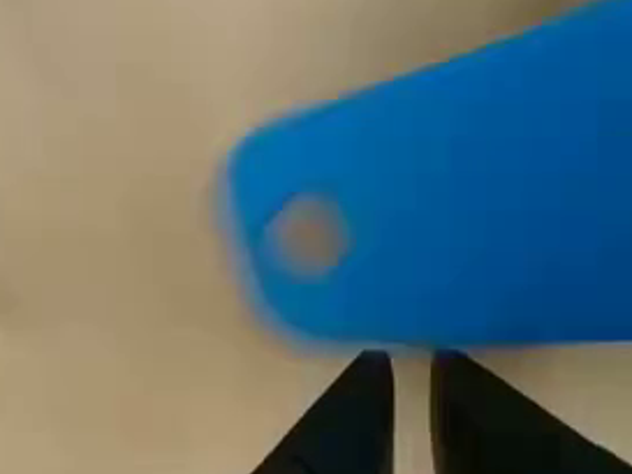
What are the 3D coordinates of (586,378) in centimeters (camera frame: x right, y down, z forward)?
(4.2, 2.2, 11.5)

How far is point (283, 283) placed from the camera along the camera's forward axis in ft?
0.39

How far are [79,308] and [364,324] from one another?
0.05 m

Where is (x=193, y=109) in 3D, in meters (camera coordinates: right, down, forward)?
(-0.019, -0.019, 0.116)

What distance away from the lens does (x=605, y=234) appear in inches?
3.36

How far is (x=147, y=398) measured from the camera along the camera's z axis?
0.422ft

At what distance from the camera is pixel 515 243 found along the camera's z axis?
9.1cm

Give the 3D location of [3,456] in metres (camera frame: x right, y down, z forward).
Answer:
(-0.056, 0.040, 0.136)

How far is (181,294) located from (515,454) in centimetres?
6.7

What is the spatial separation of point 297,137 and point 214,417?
0.165ft

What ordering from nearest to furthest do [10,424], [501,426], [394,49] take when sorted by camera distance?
[501,426], [394,49], [10,424]

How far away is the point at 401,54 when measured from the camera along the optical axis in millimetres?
110

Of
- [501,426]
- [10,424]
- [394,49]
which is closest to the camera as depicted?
[501,426]

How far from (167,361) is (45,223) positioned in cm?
3.0

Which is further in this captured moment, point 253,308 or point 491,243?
point 253,308

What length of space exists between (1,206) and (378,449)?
0.267ft

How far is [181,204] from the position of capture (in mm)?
120

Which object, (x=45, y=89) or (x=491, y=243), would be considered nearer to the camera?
(x=491, y=243)

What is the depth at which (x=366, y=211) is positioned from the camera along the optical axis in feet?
0.33

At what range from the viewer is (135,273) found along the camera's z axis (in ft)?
0.41

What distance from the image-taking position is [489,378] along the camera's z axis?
0.306 ft

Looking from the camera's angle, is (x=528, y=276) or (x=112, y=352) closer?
(x=528, y=276)
